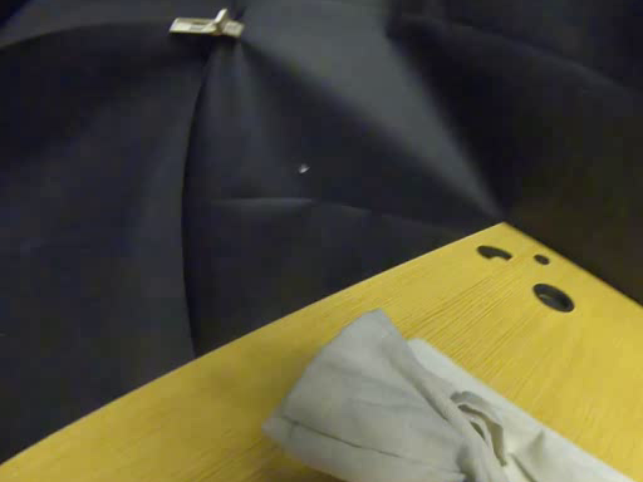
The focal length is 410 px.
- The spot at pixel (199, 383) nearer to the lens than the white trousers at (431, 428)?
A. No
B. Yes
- A
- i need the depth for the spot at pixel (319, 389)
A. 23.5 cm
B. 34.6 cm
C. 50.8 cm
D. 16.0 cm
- D
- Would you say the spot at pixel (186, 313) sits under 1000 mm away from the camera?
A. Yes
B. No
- A
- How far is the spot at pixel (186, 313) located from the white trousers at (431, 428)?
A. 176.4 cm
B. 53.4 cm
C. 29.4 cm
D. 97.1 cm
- B
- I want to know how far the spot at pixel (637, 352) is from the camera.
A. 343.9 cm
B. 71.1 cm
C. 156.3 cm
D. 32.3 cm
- D
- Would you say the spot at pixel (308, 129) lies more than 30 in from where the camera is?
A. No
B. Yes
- A
